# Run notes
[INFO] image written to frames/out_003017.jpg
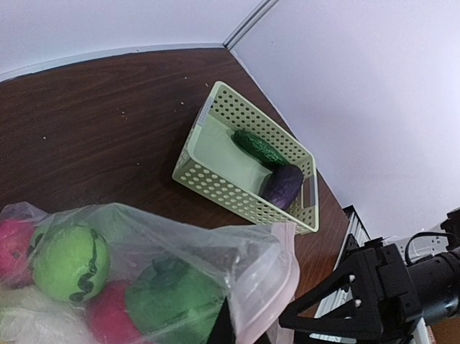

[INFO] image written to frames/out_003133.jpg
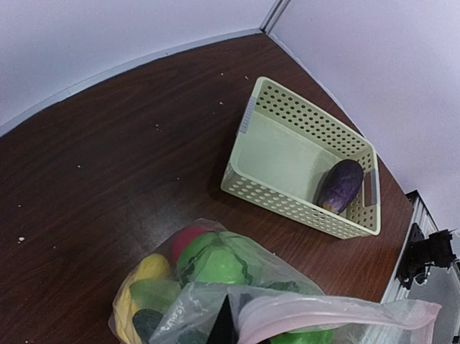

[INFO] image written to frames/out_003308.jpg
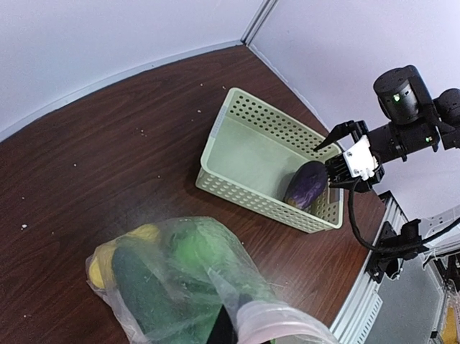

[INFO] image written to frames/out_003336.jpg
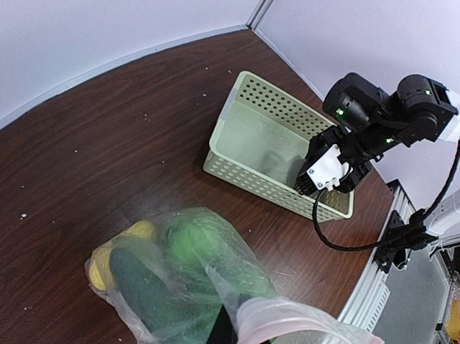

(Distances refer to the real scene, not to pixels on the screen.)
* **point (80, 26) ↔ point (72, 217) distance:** 327 mm
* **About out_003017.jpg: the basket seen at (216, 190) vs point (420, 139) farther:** point (420, 139)
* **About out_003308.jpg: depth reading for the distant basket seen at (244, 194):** 400 mm
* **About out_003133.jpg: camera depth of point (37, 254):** 238 mm
